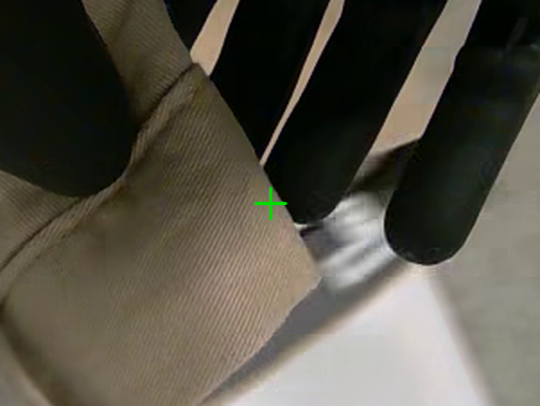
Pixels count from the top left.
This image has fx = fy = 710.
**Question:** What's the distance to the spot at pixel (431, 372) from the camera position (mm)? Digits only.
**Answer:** 505

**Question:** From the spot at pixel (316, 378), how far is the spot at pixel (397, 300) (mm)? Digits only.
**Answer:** 182

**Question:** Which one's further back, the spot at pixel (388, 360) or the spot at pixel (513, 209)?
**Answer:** spot at pixel (513, 209)

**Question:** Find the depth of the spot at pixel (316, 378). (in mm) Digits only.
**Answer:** 341

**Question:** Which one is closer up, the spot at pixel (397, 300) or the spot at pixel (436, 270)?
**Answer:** spot at pixel (397, 300)

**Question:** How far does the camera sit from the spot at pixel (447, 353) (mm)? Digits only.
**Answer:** 568

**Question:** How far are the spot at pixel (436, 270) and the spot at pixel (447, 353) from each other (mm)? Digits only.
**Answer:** 92

